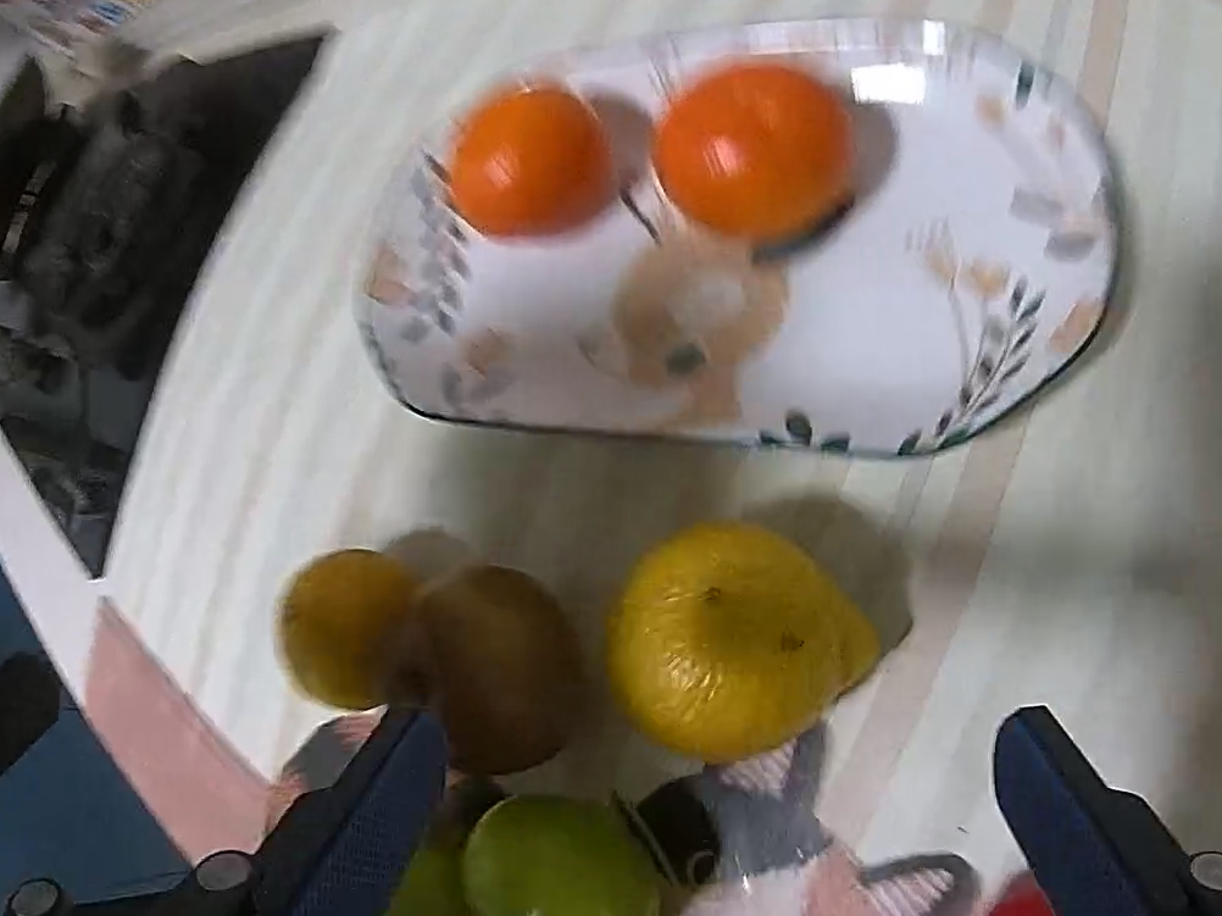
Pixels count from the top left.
To fix the centring error on the oval patterned plate @ (962, 282), should the camera be rotated right or left? Answer in JSON. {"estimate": "right"}
To make the brown fruit @ (488, 650)'s bounding box enclose the lemon @ (732, 639) as well, do you extend it on the right or left side? Answer in JSON. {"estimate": "right"}
To list the lemon @ (732, 639) after the brown fruit @ (488, 650) when naming things across the image from one edge to the other, which edge, right or left, do you begin at? Answer in JSON. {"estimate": "left"}
